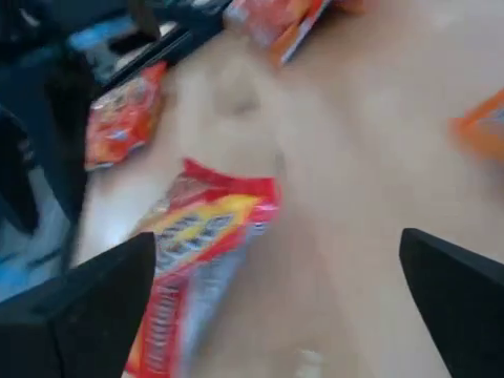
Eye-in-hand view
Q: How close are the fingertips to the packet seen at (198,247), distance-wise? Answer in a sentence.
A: The gap between the jaw tips and the packet seen at (198,247) is about 7.9 cm.
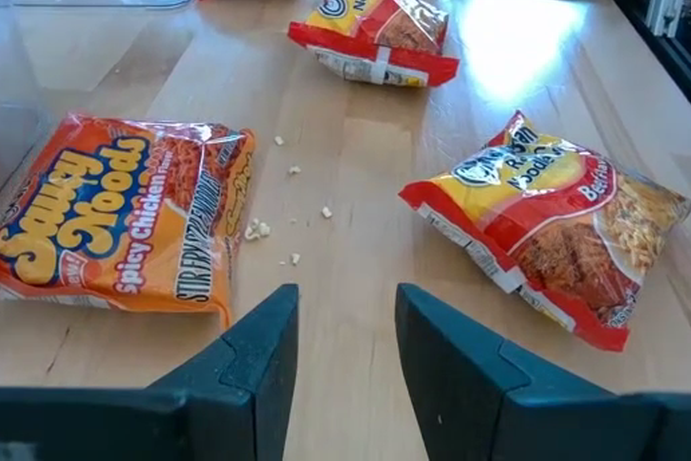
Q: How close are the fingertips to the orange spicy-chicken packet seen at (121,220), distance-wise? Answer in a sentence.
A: The gap between the jaw tips and the orange spicy-chicken packet seen at (121,220) is about 12.5 cm.
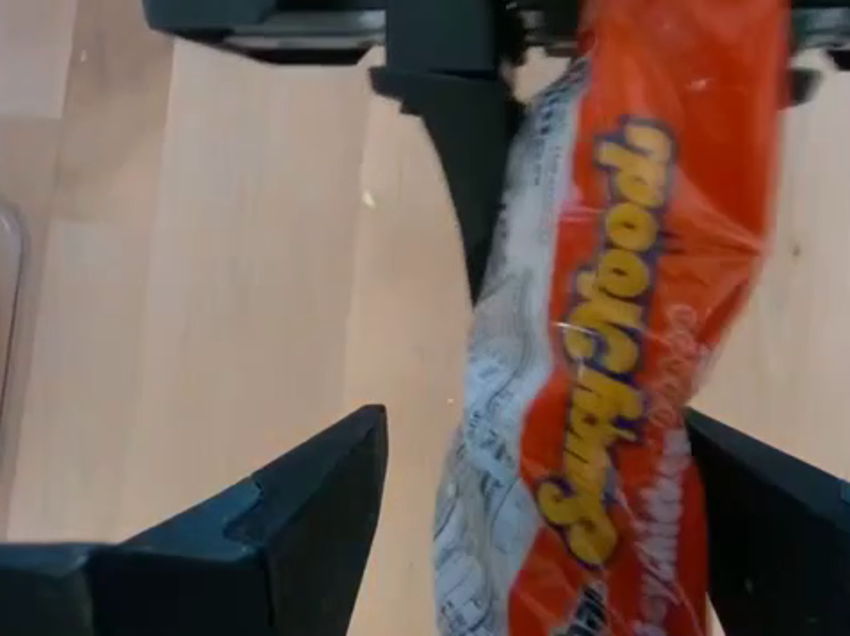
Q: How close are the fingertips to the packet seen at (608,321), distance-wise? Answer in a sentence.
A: The gap between the jaw tips and the packet seen at (608,321) is about 3.8 cm.
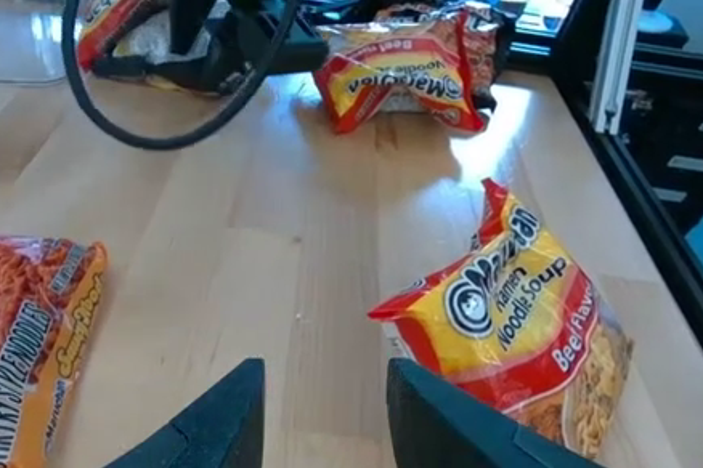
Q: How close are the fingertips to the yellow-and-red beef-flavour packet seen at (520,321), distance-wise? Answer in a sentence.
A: The gap between the jaw tips and the yellow-and-red beef-flavour packet seen at (520,321) is about 14.2 cm.
